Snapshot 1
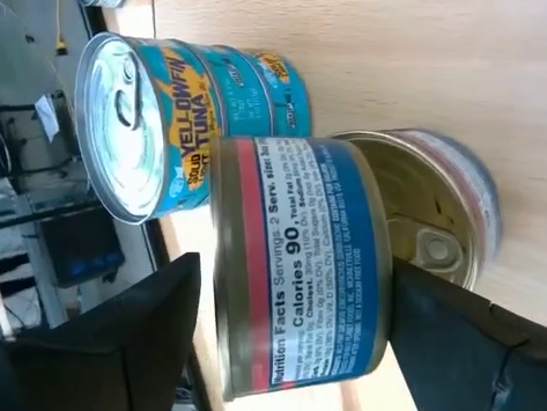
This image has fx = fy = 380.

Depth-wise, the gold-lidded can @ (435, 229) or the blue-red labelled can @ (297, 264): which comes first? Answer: The blue-red labelled can
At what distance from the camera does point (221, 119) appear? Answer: Approx. 16.0 centimeters
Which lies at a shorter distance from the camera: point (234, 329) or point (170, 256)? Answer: Point (234, 329)
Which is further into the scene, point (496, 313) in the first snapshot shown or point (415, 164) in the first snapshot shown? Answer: Point (415, 164) in the first snapshot shown
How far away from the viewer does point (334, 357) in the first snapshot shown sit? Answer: Approx. 9.4 centimeters
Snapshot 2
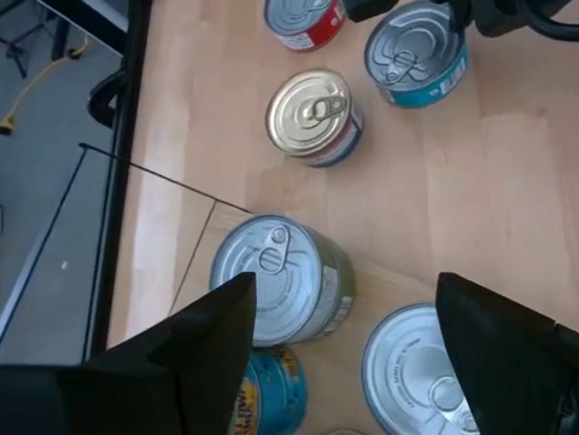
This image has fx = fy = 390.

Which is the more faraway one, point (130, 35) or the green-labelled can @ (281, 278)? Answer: Point (130, 35)
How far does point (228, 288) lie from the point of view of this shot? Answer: Approx. 9.1 centimeters
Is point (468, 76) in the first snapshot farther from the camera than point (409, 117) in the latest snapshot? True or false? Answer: False
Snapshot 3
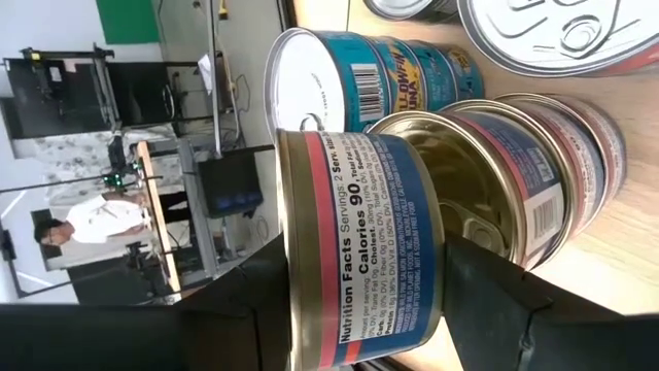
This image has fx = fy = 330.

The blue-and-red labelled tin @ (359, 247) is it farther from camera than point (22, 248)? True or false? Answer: False
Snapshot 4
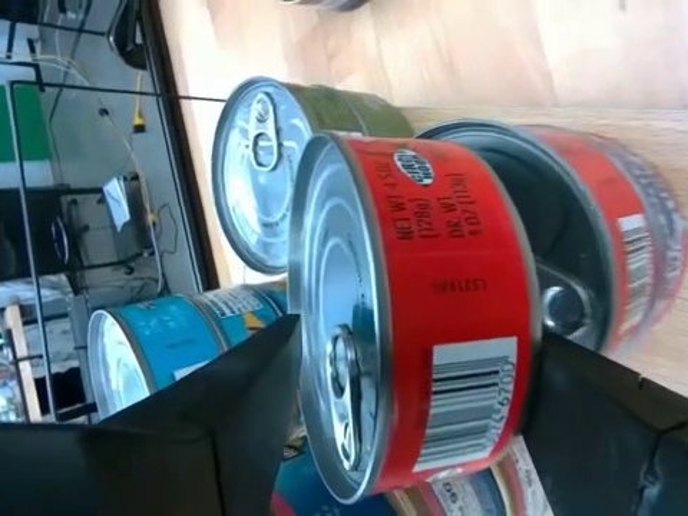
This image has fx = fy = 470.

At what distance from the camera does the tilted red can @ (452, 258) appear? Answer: Approx. 8.2 centimeters
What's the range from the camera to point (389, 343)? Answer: Approx. 7.8 centimeters
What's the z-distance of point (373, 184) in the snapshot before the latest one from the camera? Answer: Approx. 8.8 centimeters
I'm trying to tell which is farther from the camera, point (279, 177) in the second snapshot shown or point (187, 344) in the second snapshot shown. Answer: Point (279, 177) in the second snapshot shown
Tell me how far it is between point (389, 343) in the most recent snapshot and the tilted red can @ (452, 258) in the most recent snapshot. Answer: Approx. 1.9 centimeters
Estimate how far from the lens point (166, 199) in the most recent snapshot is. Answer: Approx. 300.4 centimeters
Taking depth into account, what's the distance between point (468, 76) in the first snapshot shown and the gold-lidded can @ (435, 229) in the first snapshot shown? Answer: Approx. 6.7 centimeters
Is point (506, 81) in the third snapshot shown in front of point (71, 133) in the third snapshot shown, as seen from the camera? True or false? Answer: True
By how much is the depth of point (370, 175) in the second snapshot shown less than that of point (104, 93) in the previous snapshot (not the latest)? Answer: 227.9 centimeters
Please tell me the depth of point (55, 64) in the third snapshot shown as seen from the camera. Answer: Approx. 238.2 centimeters
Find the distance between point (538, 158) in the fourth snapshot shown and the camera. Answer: Approx. 11.2 centimeters
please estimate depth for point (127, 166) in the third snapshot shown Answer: Approx. 302.8 centimeters
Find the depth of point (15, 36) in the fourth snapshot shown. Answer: Approx. 441.8 centimeters
